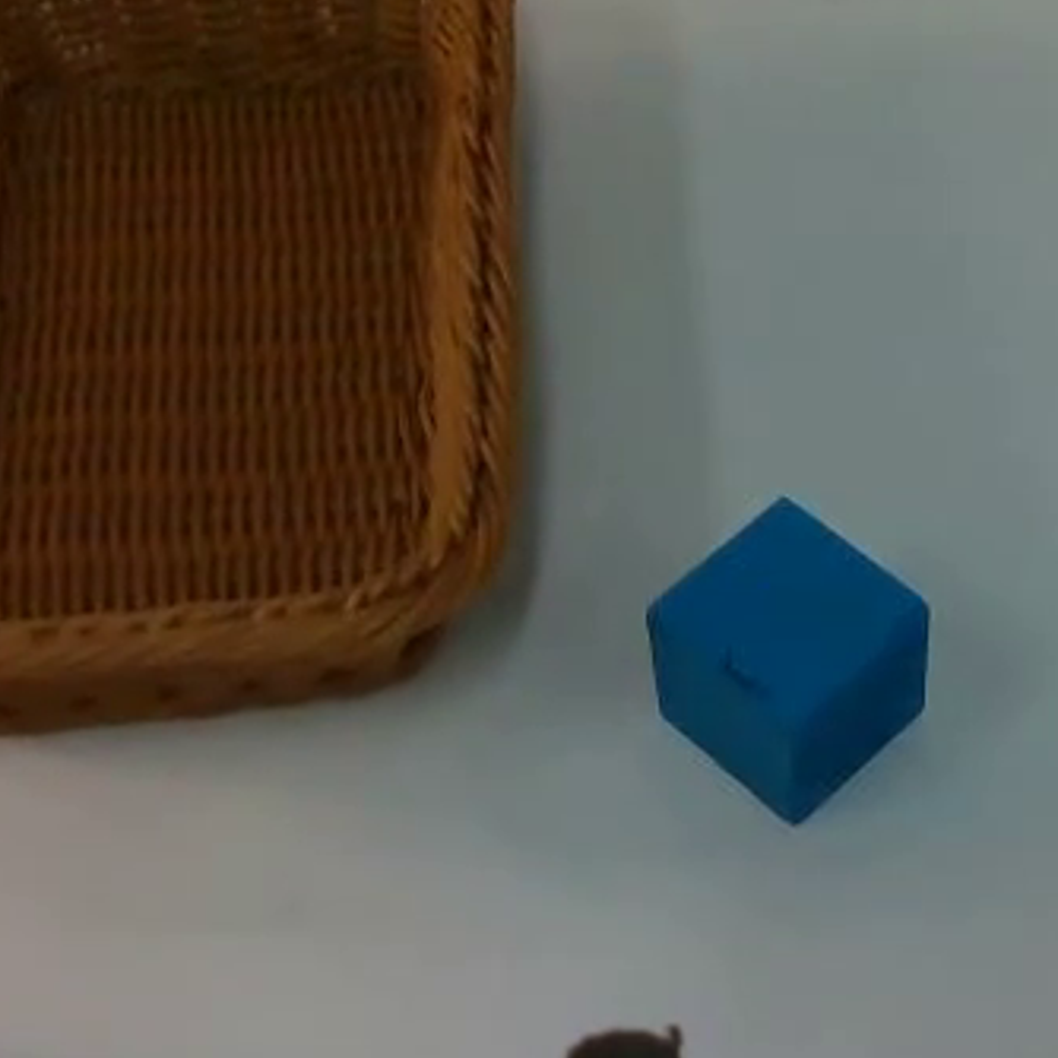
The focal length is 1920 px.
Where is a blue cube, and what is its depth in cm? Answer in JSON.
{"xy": [787, 644], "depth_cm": 45.6}
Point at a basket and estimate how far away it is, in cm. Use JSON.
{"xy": [140, 334], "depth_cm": 57.3}
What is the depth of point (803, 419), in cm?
56.0
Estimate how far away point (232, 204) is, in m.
0.60
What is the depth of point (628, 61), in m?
0.65
